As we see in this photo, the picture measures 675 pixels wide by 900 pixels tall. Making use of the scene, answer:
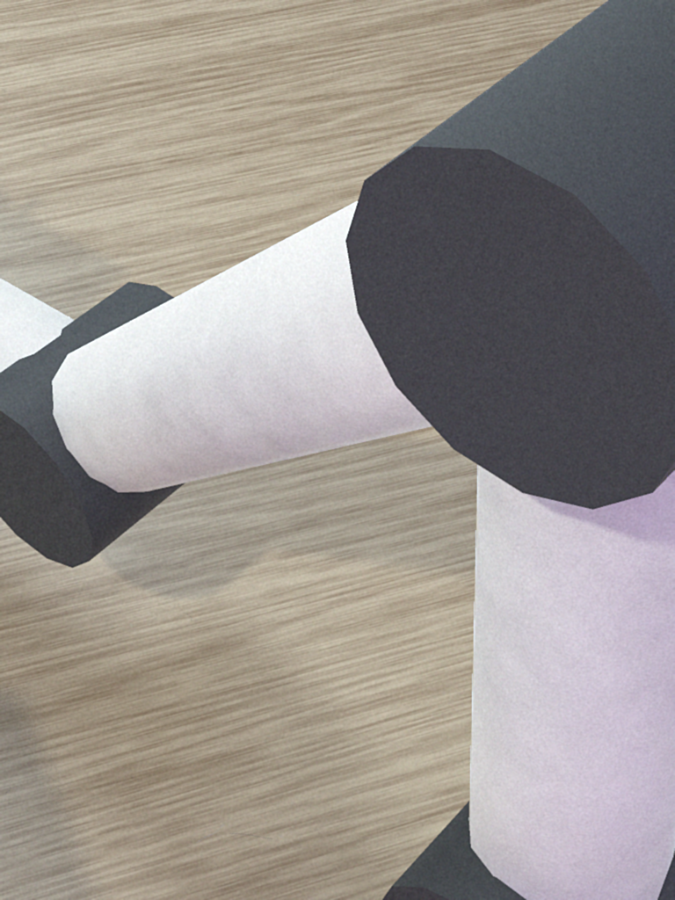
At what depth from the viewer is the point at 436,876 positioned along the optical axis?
44.5 centimetres

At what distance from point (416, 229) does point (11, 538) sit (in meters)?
0.44

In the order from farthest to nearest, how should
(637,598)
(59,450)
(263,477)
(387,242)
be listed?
(263,477) → (59,450) → (637,598) → (387,242)

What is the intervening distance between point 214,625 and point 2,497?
111 millimetres

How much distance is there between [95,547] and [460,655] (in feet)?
0.54

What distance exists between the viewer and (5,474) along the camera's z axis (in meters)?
0.59

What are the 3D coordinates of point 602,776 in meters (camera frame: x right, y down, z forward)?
(0.063, 0.077, 0.386)

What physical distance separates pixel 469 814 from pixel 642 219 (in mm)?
242

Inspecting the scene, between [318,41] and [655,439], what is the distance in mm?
708

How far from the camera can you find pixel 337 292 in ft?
1.17

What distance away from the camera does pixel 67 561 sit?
0.60 m

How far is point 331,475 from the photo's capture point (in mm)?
721

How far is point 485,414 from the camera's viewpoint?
0.993ft

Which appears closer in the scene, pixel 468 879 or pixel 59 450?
pixel 468 879

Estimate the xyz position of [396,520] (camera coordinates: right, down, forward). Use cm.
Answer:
(2.6, 3.0, 70.4)

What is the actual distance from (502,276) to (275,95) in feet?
2.14

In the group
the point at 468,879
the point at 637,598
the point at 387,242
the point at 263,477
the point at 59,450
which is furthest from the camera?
the point at 263,477

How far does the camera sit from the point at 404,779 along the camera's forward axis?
62.0 centimetres

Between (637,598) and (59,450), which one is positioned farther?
(59,450)

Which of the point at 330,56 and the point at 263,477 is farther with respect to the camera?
the point at 330,56

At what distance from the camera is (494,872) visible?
0.44 meters

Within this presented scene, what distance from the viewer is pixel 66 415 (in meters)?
0.55

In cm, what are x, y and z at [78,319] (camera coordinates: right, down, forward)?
(-9.5, -4.8, 59.8)
